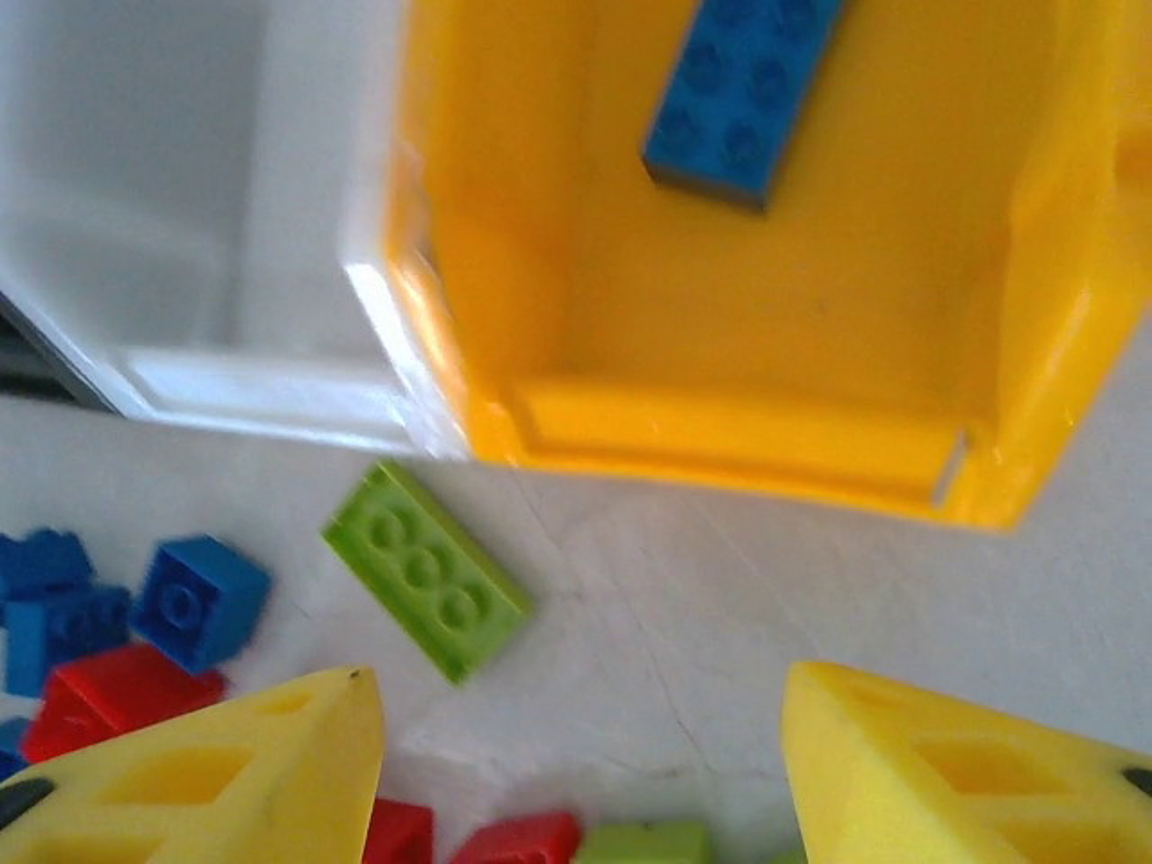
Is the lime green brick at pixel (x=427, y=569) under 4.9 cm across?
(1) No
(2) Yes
2
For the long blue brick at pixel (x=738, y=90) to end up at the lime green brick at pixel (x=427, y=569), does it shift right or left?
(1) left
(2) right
1
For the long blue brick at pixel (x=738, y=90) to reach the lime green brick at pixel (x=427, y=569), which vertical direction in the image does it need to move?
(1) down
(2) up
1
